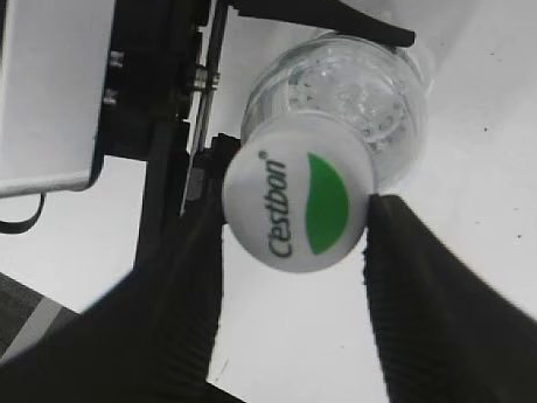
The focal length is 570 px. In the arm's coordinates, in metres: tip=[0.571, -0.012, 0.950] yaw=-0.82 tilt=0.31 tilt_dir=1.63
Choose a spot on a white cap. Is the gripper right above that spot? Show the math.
White cap: pixel (298, 197)
Going straight down, the gripper lands at: (295, 240)
Offset right in the image ≈ 0.002 m
Offset up in the image ≈ 0.012 m
Image right, in the arm's axes = (cos(yaw), sin(yaw)) = (cos(-0.82), sin(-0.82)) = (0.682, -0.731)
Image up, in the arm's axes = (-sin(yaw), cos(yaw)) = (0.731, 0.682)
Move = offset right × image right + offset up × image up = 0.002 × (0.682, -0.731) + 0.012 × (0.731, 0.682) = (0.010, 0.007) m
Goal = tip + move = (0.571, -0.012) + (0.010, 0.007) = (0.581, -0.005) m
Distance to move = √(0.010² + 0.007²) = 0.012 m
Lined up (within 0.02 m)? 0.012 < 0.02, so yes
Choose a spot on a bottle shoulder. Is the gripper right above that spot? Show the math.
Bottle shoulder: pixel (362, 101)
Going straight down, the gripper lands at: (295, 240)
Offset right in the image ≈ 0.007 m
Offset up in the image ≈ 0.018 m
Image right, in the arm's axes = (cos(yaw), sin(yaw)) = (cos(-0.82), sin(-0.82)) = (0.682, -0.731)
Image up, in the arm's axes = (-sin(yaw), cos(yaw)) = (0.731, 0.682)
Move = offset right × image right + offset up × image up = 0.007 × (0.682, -0.731) + 0.018 × (0.731, 0.682) = (0.018, 0.007) m
Goal = tip + move = (0.571, -0.012) + (0.018, 0.007) = (0.589, -0.005) m
Distance to move = √(0.018² + 0.007²) = 0.019 m
Lined up (within 0.02 m)? 0.019 < 0.02, so yes
